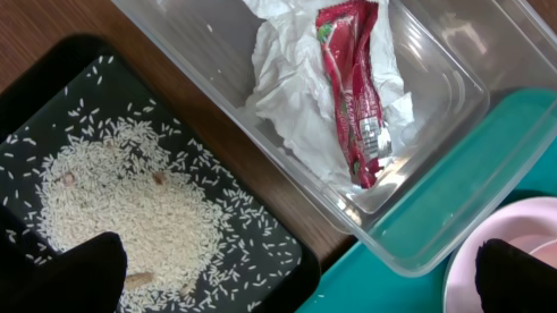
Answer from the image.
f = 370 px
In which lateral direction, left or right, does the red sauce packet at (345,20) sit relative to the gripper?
Going by the photo, right.
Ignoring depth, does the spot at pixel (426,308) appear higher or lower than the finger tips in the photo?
The spot at pixel (426,308) is lower in the photo.
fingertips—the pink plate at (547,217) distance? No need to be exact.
It measures 34 centimetres.
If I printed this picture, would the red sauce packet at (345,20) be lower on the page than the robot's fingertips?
No.
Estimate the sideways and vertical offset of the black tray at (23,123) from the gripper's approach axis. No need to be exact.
It's 23 centimetres left and 6 centimetres down.
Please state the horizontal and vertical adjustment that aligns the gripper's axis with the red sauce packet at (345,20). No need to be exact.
Shift 3 centimetres right and 2 centimetres up.
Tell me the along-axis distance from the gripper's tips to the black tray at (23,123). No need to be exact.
20 centimetres forward.
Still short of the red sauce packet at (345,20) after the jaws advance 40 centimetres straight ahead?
no
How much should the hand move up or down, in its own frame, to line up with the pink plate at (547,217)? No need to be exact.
Shift 16 centimetres down.
